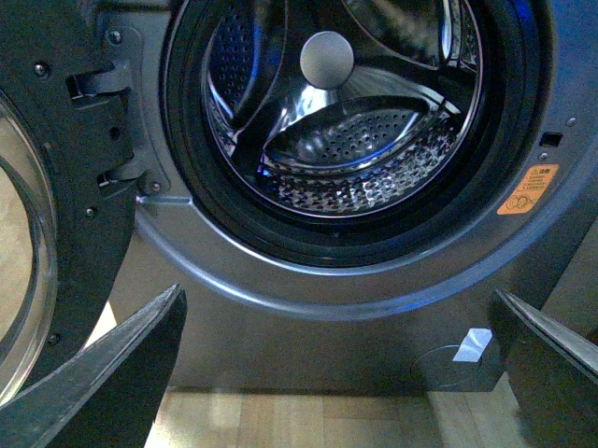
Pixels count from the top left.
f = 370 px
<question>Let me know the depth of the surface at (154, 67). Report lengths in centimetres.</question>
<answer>33.8 centimetres</answer>
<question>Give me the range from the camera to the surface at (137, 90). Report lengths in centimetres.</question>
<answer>34.7 centimetres</answer>
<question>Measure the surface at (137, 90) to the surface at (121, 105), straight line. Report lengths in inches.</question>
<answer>1.0 inches</answer>
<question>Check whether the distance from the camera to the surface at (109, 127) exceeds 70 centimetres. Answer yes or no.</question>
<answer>No</answer>
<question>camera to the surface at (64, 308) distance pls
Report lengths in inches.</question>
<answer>12.9 inches</answer>
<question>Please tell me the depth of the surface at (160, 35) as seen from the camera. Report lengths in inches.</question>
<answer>12.7 inches</answer>
